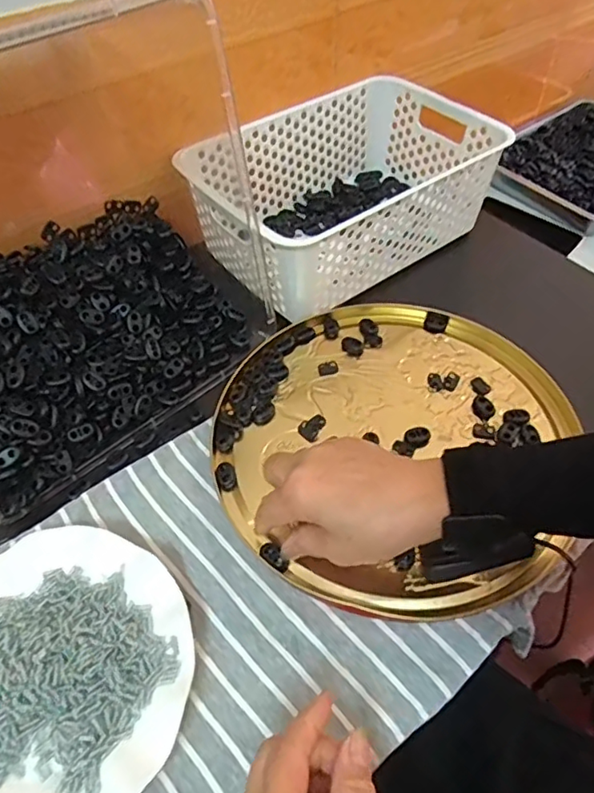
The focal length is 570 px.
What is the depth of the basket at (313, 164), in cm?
60.8
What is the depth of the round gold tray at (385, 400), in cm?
47.6
